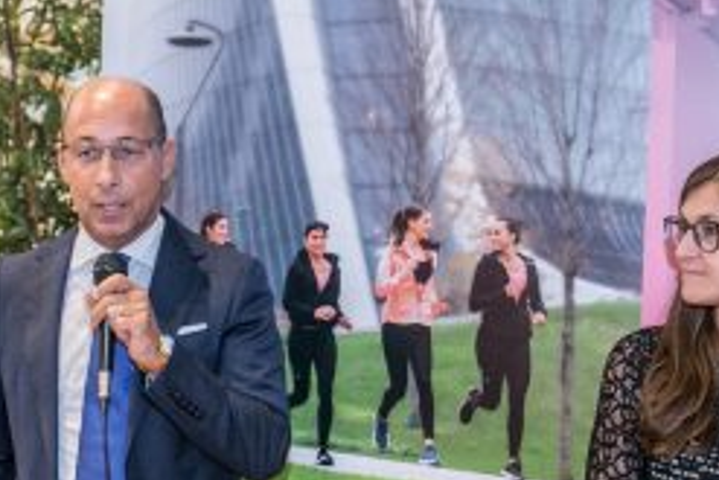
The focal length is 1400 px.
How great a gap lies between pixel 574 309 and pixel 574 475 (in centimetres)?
37

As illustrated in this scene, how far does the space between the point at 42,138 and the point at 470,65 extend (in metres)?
1.55

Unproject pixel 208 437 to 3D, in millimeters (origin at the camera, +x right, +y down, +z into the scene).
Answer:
(-236, 308, 2167)

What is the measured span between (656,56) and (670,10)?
105mm

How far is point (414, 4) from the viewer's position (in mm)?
3227

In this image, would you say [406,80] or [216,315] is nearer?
[216,315]

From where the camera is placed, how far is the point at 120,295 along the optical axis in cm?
203

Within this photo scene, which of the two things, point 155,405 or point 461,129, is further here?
point 461,129

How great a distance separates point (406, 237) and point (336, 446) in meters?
0.53

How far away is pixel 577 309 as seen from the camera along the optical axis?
3.18m

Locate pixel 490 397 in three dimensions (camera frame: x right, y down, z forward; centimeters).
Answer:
(29, 36, 324)

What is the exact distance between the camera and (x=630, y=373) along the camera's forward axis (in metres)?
2.29

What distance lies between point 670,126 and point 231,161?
1.00 metres

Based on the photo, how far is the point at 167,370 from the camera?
2109mm

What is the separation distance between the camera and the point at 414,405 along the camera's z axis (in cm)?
328

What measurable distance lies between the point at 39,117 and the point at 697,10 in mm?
2072

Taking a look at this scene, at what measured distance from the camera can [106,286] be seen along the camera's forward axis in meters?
2.02

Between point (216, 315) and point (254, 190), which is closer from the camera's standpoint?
point (216, 315)

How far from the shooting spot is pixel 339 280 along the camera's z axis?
10.8ft

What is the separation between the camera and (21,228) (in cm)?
411

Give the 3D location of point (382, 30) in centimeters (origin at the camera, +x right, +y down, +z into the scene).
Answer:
(5, -49, 325)
